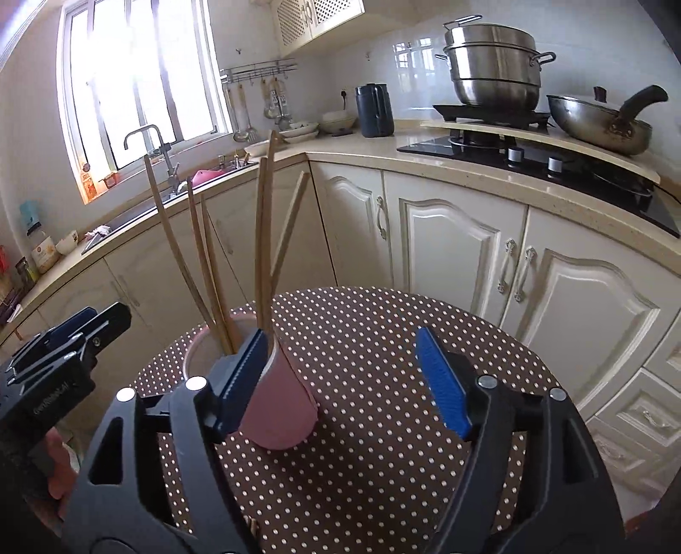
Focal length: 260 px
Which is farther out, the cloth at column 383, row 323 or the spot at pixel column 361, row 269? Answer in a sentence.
Between the cloth at column 383, row 323 and the spot at pixel column 361, row 269, the object deeper in the scene is the spot at pixel column 361, row 269.

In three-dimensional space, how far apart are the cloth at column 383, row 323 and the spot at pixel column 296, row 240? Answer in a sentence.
Measured point to point, the cloth at column 383, row 323 and the spot at pixel column 296, row 240 are 84.1 cm apart.

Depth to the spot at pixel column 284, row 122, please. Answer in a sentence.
From the viewpoint of this photo, the spot at pixel column 284, row 122 is 138.4 cm away.

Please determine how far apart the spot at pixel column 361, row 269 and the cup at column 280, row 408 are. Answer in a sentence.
The distance separating the spot at pixel column 361, row 269 and the cup at column 280, row 408 is roughly 90.5 cm.

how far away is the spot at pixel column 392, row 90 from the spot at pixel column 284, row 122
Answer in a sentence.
distance from the spot at pixel column 284, row 122 to the spot at pixel column 392, row 90 is roughly 65.3 cm

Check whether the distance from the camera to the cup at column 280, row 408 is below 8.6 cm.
no

